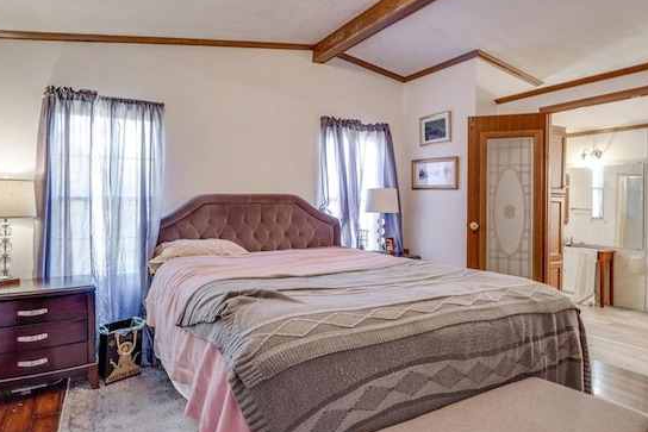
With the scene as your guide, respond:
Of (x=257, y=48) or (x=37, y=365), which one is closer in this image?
(x=37, y=365)

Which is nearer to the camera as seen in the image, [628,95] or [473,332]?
[473,332]

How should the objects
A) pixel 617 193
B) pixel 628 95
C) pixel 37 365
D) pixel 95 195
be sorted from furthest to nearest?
pixel 617 193, pixel 628 95, pixel 95 195, pixel 37 365

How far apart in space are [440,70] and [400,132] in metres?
0.81

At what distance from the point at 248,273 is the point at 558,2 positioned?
115 inches

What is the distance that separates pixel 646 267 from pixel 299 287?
5.38 m

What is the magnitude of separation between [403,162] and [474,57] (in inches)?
53.8

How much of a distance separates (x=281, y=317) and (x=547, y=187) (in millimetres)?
3417

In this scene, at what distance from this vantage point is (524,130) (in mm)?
4085

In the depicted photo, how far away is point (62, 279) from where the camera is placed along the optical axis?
3.00m

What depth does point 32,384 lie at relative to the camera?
102 inches

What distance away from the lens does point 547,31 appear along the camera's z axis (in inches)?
141

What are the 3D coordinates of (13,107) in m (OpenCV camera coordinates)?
(-2.32, -0.81, 3.09)

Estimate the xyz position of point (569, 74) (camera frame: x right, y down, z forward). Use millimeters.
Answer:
(2417, -1394, 4295)

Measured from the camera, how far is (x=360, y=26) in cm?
359

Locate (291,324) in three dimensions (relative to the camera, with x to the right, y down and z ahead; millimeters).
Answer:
(-115, 378, 1461)

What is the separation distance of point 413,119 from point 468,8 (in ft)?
5.42

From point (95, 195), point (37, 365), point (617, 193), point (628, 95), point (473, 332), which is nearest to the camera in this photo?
point (473, 332)

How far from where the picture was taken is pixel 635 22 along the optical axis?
3.27 metres

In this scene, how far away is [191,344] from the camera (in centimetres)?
191

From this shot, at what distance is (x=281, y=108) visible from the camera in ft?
14.0

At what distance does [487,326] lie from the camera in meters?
1.83
